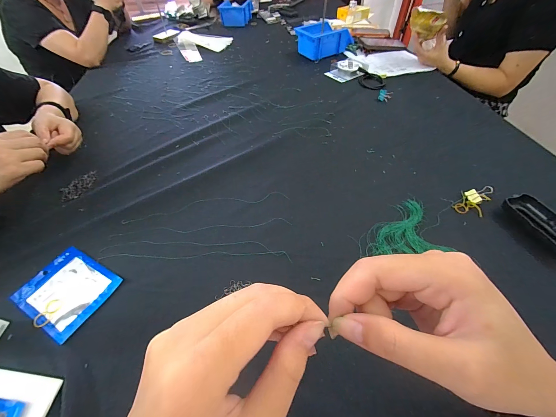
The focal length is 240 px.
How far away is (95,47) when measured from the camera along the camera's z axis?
86.5 cm

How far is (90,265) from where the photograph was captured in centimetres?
37.7

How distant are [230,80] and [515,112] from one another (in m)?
1.27

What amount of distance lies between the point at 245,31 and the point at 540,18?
1.00 m

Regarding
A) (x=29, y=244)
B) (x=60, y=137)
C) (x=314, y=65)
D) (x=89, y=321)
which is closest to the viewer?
(x=89, y=321)

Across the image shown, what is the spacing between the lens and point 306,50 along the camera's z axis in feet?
2.70

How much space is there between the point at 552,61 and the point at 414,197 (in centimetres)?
114.2

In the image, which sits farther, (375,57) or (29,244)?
(375,57)

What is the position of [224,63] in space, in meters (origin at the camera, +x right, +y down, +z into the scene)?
(-0.192, -0.520, 0.857)

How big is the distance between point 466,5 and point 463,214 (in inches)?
35.16

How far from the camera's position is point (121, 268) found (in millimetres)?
372

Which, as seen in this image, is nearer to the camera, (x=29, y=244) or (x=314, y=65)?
(x=29, y=244)

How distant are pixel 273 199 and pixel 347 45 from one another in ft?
2.37

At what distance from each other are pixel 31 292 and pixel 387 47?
1.13 metres

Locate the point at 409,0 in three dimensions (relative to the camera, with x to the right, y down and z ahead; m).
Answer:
(0.989, -1.564, 1.791)

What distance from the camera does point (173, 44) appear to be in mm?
981

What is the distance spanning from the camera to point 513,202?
39.9 cm

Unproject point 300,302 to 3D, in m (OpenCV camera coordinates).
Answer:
(0.011, 0.045, 0.116)

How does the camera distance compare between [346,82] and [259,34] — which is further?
[259,34]

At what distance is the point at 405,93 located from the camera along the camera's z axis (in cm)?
65.9

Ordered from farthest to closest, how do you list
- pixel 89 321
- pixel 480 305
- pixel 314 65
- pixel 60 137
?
pixel 314 65 > pixel 60 137 > pixel 89 321 > pixel 480 305

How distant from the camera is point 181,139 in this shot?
577mm

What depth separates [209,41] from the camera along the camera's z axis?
965 mm
